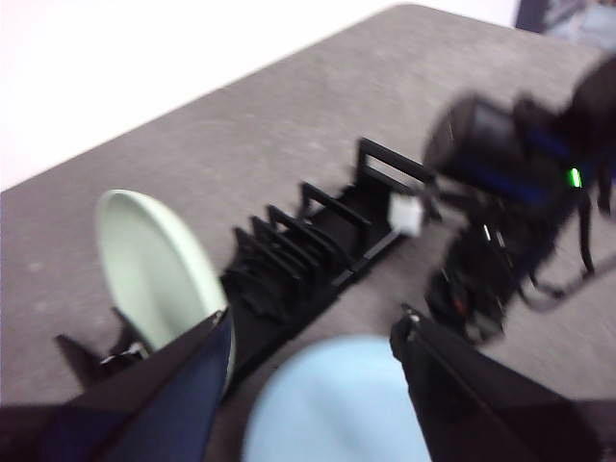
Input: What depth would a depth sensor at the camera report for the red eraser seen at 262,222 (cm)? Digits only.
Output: No red eraser visible.
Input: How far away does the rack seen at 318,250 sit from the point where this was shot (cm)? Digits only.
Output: 45.1
